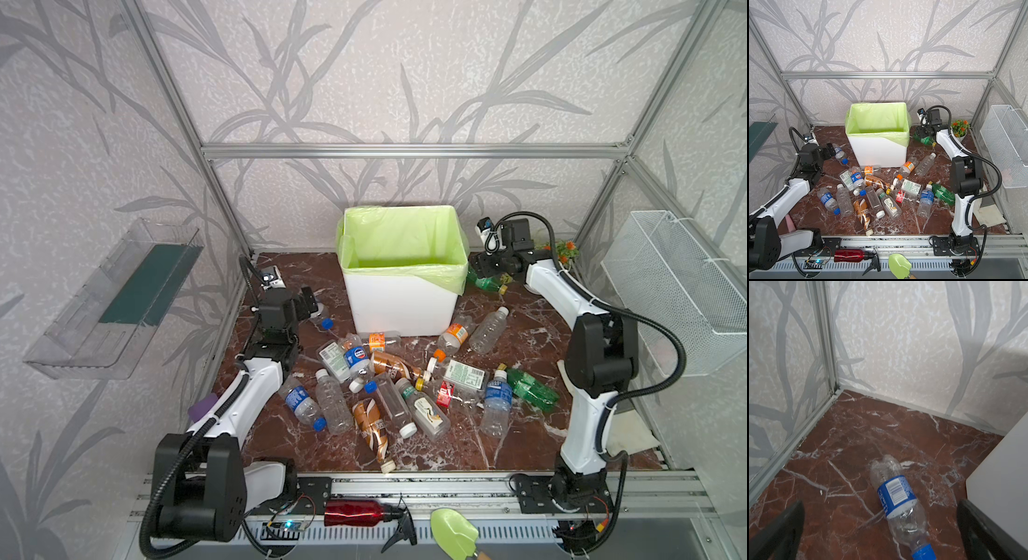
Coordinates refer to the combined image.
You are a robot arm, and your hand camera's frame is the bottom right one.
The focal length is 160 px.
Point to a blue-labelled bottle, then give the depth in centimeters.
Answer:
(896, 495), 25.0 centimeters

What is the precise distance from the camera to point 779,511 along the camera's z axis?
0.258m

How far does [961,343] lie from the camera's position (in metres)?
0.373

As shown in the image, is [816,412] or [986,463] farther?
[816,412]

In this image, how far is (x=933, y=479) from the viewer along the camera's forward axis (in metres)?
0.337

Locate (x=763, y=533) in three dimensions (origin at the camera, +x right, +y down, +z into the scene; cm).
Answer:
(-5.4, 4.5, 6.5)

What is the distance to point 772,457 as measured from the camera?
367 mm

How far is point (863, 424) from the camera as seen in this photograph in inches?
16.15

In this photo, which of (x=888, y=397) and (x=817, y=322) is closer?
(x=817, y=322)

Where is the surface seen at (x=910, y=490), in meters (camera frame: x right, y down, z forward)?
(0.037, 0.110, 0.266)

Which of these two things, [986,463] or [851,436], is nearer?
[986,463]

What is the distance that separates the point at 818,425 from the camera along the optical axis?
15.31 inches

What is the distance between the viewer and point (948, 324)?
35.5 centimetres

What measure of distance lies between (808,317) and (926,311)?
0.908 feet

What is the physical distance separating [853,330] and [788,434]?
0.313 m

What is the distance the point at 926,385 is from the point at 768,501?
443 mm

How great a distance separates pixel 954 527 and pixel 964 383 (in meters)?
0.319

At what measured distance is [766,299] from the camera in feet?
0.872
